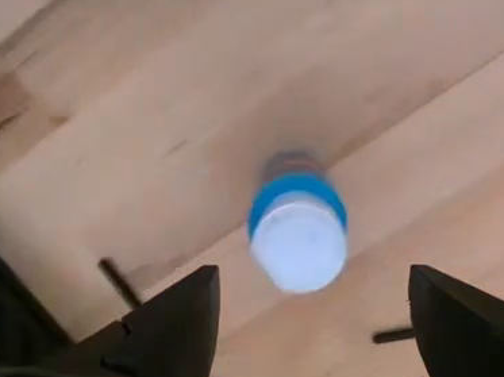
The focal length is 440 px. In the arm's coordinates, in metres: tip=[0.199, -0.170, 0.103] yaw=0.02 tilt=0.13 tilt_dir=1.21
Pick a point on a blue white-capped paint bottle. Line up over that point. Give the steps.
Blue white-capped paint bottle: at (297, 235)
Going straight down, the gripper lands at: (309, 266)
Error right in the picture ≈ -0.003 m
Error up in the picture ≈ 0.009 m
Picture right, in the arm's axes = (cos(yaw), sin(yaw)) = (cos(0.02), sin(0.02)) = (1.000, 0.020)
Picture up, in the arm's axes = (-sin(yaw), cos(yaw)) = (-0.020, 1.000)
Move = error right * picture right + error up * picture up = -0.003 * (1.000, 0.020) + 0.009 * (-0.020, 1.000) = (-0.003, 0.009) m
Goal = tip + move = (0.199, -0.170) + (-0.003, 0.009) = (0.196, -0.161) m
Length of the move = sqrt((-0.003)^2 + 0.009^2) = 0.009 m
Lined up to begin with (within 0.02 m)? 0.009 < 0.02, so yes
